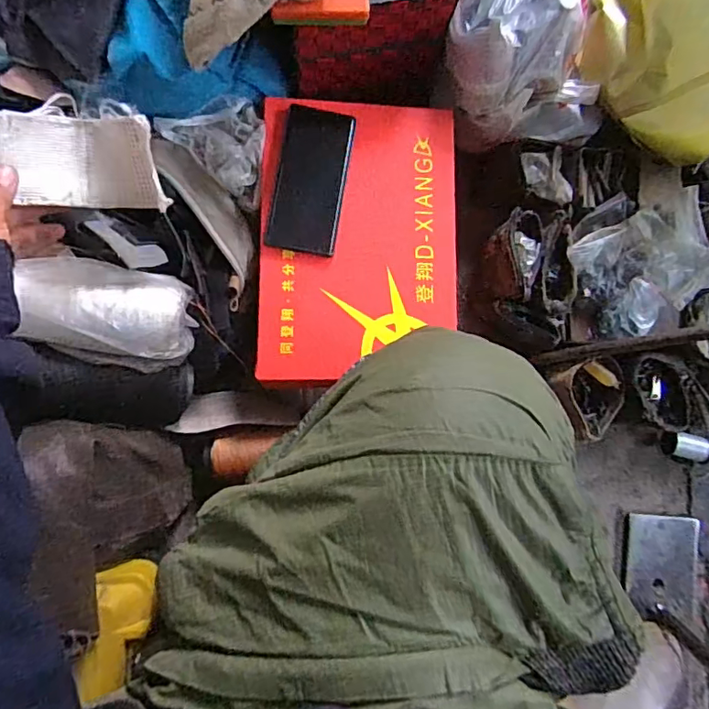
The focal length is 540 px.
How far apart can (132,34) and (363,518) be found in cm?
45.0

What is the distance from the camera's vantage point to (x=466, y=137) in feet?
2.176

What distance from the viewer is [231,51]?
528mm

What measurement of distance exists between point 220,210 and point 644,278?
488 millimetres

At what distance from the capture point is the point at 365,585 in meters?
0.282

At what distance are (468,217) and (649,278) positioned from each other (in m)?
0.230

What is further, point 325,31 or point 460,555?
point 325,31

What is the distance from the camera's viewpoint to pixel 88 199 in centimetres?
45.6

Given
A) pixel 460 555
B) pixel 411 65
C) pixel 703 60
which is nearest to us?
pixel 460 555

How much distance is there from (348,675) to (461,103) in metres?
0.562

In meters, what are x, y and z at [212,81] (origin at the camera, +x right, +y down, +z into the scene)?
(-0.137, -0.266, 0.513)

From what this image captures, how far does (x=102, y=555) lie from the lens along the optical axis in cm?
48.9

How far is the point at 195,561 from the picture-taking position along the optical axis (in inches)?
13.52

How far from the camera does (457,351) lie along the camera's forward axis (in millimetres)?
323

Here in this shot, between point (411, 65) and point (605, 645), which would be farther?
point (411, 65)

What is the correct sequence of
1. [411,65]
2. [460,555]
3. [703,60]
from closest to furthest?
[460,555] → [703,60] → [411,65]

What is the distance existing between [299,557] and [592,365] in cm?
47.9

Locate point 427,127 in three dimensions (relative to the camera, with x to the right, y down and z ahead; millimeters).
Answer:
(83, -259, 588)

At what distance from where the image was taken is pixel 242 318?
62.7 centimetres

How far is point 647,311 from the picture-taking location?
60.7cm

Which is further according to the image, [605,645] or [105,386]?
[105,386]

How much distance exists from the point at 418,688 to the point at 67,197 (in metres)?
0.423

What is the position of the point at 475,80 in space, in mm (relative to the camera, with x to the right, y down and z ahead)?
(131, -296, 546)
